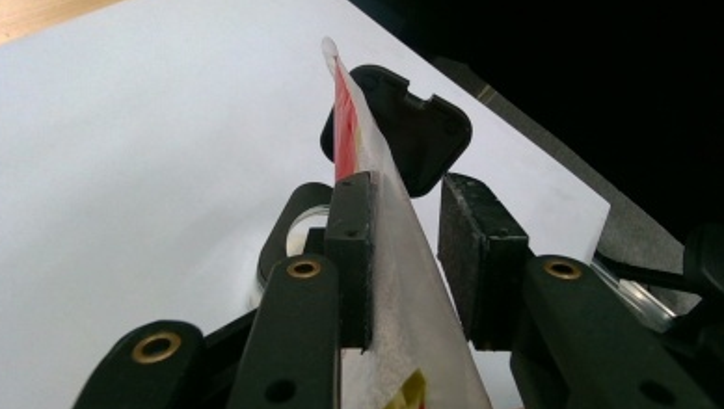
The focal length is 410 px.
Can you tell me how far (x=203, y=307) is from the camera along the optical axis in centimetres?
27.2

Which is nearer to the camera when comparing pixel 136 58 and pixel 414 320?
pixel 414 320

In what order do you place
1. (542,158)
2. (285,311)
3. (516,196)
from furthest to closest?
1. (542,158)
2. (516,196)
3. (285,311)

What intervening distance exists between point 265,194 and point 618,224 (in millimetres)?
1471

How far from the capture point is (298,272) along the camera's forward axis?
76mm

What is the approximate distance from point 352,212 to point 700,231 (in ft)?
1.304

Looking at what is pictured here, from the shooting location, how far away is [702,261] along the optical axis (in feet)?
1.078

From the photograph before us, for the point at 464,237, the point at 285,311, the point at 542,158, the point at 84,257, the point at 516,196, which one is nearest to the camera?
the point at 285,311

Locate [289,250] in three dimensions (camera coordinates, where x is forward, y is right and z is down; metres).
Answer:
(0.226, -0.040, 0.025)

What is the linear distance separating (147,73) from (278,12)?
0.155 m

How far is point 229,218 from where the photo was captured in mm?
306

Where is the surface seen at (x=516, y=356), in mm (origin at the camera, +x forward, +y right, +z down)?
(80, 31, 30)

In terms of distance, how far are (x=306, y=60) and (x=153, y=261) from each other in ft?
0.790

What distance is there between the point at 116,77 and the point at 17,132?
0.268ft

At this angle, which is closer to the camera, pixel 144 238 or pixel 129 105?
pixel 144 238

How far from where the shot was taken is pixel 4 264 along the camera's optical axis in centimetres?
24.6

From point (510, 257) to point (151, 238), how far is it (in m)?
0.268

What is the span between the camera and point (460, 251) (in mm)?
92

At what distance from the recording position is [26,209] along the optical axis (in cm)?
26.4

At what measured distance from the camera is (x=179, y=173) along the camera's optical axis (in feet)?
1.015

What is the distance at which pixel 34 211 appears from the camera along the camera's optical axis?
265mm

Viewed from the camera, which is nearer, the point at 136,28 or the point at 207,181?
the point at 207,181

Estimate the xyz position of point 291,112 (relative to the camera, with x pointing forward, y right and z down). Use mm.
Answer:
(370, -64, -84)
